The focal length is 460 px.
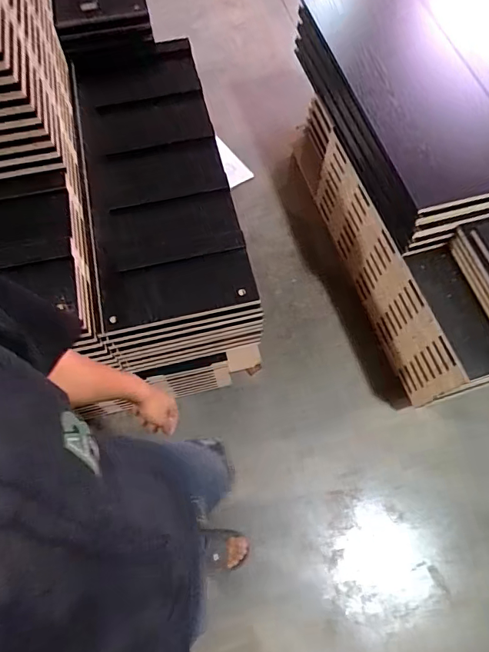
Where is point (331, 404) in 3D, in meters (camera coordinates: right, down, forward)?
(0.289, 0.261, 1.511)

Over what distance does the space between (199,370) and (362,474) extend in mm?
619

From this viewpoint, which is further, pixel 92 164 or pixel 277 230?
pixel 277 230

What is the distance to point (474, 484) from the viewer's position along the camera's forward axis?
4.374 ft

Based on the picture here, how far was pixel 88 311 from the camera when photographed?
937mm

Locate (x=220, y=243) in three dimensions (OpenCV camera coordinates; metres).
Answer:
(-0.054, -0.185, 1.021)

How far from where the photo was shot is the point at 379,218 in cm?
136.3

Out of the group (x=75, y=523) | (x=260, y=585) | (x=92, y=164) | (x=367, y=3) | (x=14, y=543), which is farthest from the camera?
(x=367, y=3)

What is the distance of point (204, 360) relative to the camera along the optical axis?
1.197 metres

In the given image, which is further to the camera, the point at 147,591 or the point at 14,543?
the point at 147,591

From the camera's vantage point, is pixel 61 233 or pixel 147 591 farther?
pixel 61 233

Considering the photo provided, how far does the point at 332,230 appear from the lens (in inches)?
64.78

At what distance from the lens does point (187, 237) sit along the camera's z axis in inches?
40.44

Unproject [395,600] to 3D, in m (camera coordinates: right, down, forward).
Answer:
(0.429, 0.781, 1.296)

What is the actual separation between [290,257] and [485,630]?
130.2 centimetres

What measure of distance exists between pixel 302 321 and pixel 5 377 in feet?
4.663

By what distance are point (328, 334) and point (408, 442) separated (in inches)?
17.29

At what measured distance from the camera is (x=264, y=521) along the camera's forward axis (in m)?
1.383

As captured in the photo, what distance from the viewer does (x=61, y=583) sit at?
274mm

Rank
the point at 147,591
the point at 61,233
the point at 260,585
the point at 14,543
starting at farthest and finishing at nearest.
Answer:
the point at 260,585 > the point at 61,233 > the point at 147,591 > the point at 14,543

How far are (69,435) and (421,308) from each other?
1.104m

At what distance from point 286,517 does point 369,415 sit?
41.6 centimetres

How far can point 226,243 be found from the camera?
1.020m
